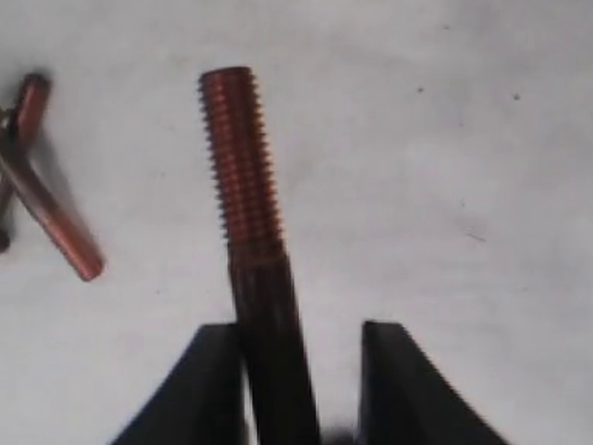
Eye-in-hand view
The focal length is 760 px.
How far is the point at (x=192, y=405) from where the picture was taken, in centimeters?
about 9 centimeters

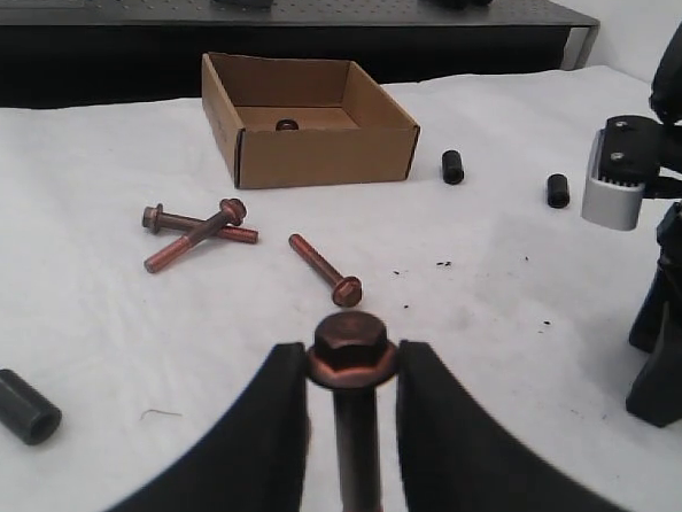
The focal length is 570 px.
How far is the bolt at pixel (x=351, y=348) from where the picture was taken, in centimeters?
about 11 centimeters

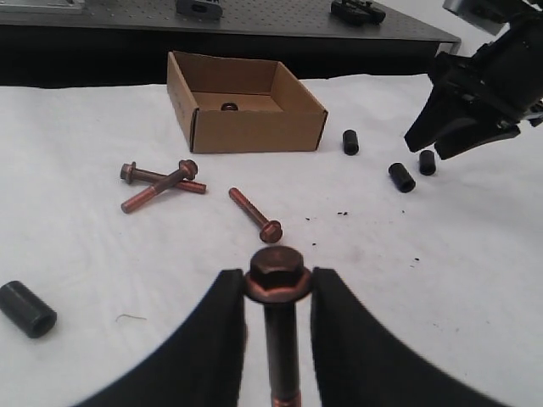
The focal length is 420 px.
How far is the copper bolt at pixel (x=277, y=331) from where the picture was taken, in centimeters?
about 12 centimeters

